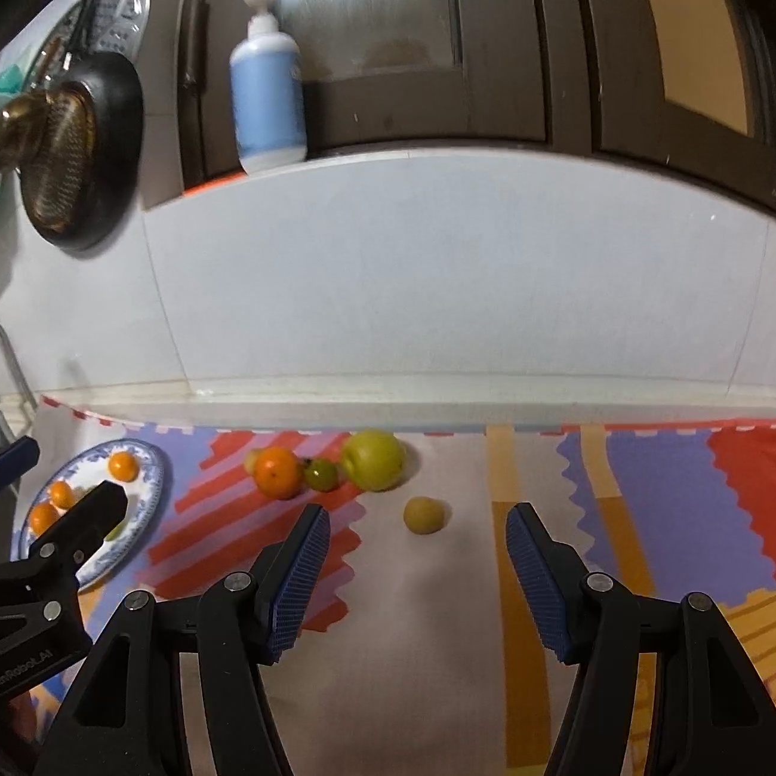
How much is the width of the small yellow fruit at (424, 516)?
2.9 cm

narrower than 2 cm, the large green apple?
No

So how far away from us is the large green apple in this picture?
26.5 cm

